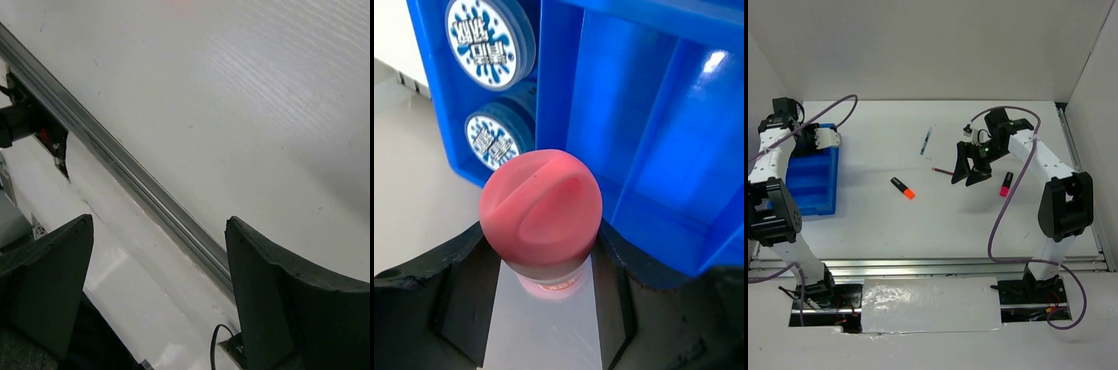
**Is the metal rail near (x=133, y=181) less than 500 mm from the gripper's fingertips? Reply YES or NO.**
YES.

